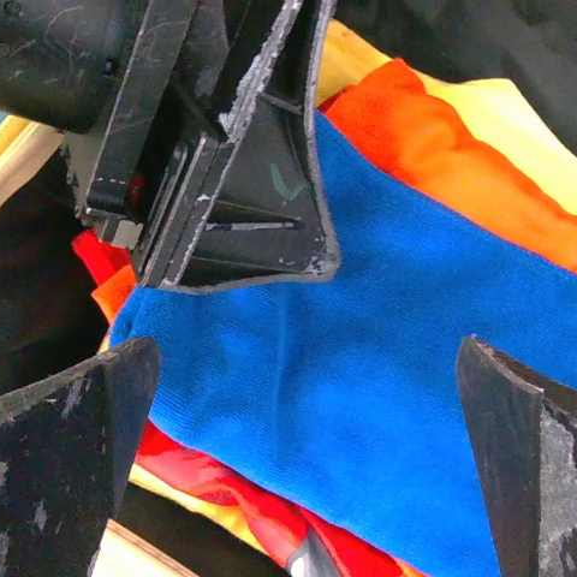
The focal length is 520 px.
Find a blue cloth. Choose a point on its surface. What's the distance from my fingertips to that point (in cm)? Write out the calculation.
Where the fingertips would meet: at (306, 351), depth ≈ 14.9 cm
Blue cloth: at (308, 391), depth ≈ 23.0 cm
Forward = object depth - fingertip depth = 23.0 - 14.9 = 8.1 cm
Right of the fingertips ≈ -0.3 cm
Down from the fingertips ≈ 2.8 cm
Distance = √(forward² + right² + down²) = √(8.1² + (-0.3)² + 2.8²) = 8.6 cm
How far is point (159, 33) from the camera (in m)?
0.126
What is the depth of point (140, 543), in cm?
19.8
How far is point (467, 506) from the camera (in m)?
0.235
